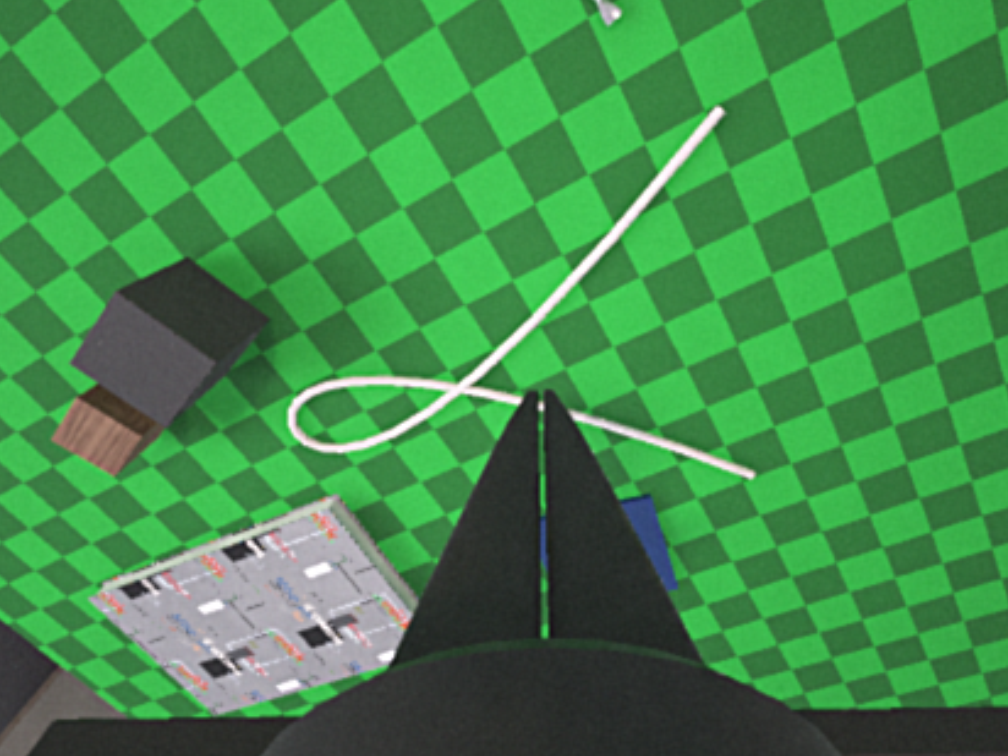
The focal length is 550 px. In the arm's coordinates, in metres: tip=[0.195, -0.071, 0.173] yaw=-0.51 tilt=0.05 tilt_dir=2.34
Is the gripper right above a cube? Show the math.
Cube: pixel (106, 429)
Spot straight below the gripper: (550, 273)
Gap right in the picture: about -0.217 m
Gap up in the picture: about -0.067 m
Picture right, in the arm's axes = (cos(yaw), sin(yaw)) = (cos(-0.51), sin(-0.51)) = (0.873, -0.488)
Picture up, in the arm's axes = (-sin(yaw), cos(yaw)) = (0.488, 0.873)
Move = gap right * picture right + gap up * picture up = -0.217 * (0.873, -0.488) + (-0.067) * (0.488, 0.873) = (-0.222, 0.047) m
New position = tip + move = (0.195, -0.071) + (-0.222, 0.047) = (-0.027, -0.024) m
Length of the move = sqrt((-0.222)^2 + 0.047^2) = 0.227 m
Lined up (within 0.02 m)? 0.227 >= 0.02, so no
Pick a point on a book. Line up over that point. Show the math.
Book: pixel (267, 607)
Spot straight below the gripper: (550, 273)
Gap right in the picture: about -0.180 m
Gap up in the picture: about -0.217 m
Picture right, in the arm's axes = (cos(yaw), sin(yaw)) = (cos(-0.51), sin(-0.51)) = (0.873, -0.488)
Picture up, in the arm's axes = (-sin(yaw), cos(yaw)) = (0.488, 0.873)
Move = gap right * picture right + gap up * picture up = -0.180 * (0.873, -0.488) + (-0.217) * (0.488, 0.873) = (-0.263, -0.102) m
New position = tip + move = (0.195, -0.071) + (-0.263, -0.102) = (-0.068, -0.173) m
Length of the move = sqrt((-0.263)^2 + (-0.102)^2) = 0.282 m
Lined up before moving (within 0.02 m)? 0.282 >= 0.02, so no
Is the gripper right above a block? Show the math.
Block: pixel (167, 338)
Spot straight below the gripper: (550, 273)
Gap right in the picture: about -0.160 m
Gap up in the picture: about -0.011 m
Picture right, in the arm's axes = (cos(yaw), sin(yaw)) = (cos(-0.51), sin(-0.51)) = (0.873, -0.488)
Picture up, in the arm's axes = (-sin(yaw), cos(yaw)) = (0.488, 0.873)
Move = gap right * picture right + gap up * picture up = -0.160 * (0.873, -0.488) + (-0.011) * (0.488, 0.873) = (-0.145, 0.068) m
New position = tip + move = (0.195, -0.071) + (-0.145, 0.068) = (0.050, -0.003) m
Length of the move = sqrt((-0.145)^2 + 0.068^2) = 0.160 m
Lined up (within 0.02 m)? 0.160 >= 0.02, so no
